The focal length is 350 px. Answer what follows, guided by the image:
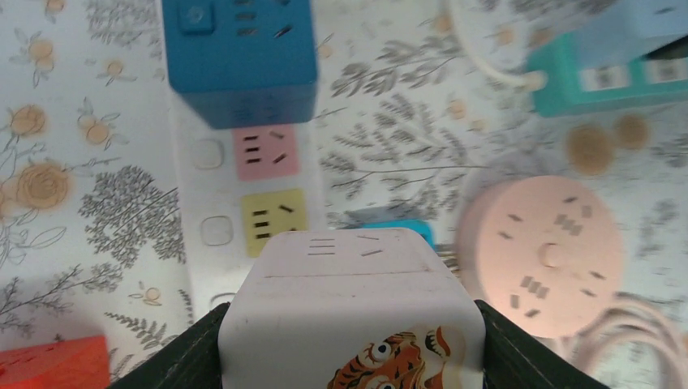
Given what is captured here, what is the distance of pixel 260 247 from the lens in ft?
0.626

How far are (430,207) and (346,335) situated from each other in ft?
0.586

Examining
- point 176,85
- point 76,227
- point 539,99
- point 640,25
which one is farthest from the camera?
point 539,99

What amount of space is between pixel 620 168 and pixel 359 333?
28.2cm

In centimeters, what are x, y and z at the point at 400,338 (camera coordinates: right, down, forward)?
(1.1, 2.9, 7.0)

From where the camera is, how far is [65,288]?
0.203 metres

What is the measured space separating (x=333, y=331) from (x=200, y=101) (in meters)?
0.116

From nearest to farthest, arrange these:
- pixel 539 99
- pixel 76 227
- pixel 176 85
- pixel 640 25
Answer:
pixel 176 85 → pixel 640 25 → pixel 76 227 → pixel 539 99

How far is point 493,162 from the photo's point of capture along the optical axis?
246 mm

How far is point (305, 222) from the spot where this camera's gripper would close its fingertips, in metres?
0.105

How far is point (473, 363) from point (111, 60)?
0.254 metres

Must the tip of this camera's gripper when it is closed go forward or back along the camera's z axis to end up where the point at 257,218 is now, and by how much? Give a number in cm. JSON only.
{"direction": "forward", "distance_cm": 9.6}

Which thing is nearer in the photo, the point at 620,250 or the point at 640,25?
the point at 640,25

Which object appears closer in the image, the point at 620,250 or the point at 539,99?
the point at 620,250

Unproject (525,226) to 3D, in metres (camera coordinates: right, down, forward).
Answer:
(0.111, 0.020, 0.215)

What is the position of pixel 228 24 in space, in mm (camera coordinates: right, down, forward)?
(-46, -67, 138)

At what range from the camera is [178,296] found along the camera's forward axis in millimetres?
211

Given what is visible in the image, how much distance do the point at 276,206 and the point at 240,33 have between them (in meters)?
0.089

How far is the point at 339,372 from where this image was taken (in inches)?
2.78

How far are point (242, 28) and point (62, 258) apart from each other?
17.6 centimetres

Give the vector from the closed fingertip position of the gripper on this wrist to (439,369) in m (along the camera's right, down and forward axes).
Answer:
(0.018, 0.002, -0.023)

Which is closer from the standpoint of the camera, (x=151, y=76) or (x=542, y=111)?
(x=151, y=76)

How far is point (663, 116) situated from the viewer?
0.269 metres

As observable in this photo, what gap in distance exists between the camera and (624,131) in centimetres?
26.3

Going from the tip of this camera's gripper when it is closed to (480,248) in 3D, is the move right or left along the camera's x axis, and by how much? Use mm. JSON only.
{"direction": "right", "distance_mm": 79}

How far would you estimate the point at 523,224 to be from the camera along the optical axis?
21.5cm

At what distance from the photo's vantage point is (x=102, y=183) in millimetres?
210
